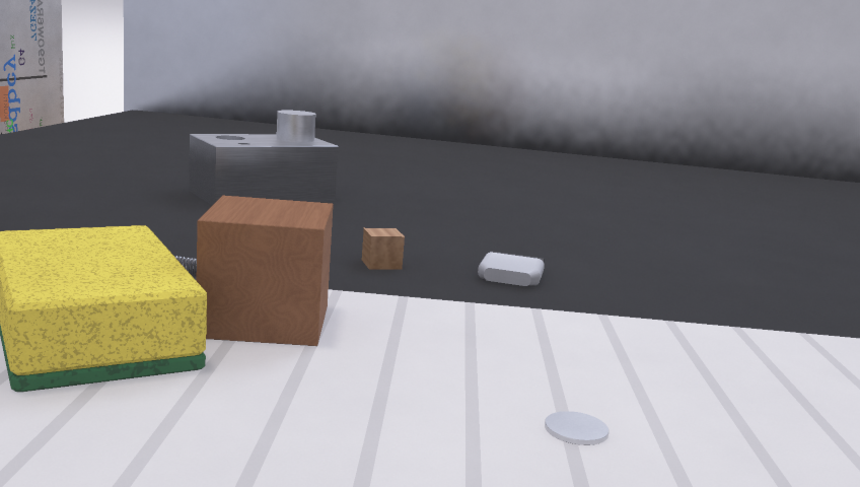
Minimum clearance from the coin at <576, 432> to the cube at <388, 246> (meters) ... 0.195 meters
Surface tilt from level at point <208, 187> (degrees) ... 90°
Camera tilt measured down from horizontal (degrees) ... 14°
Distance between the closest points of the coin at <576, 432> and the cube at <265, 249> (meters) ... 0.109 meters
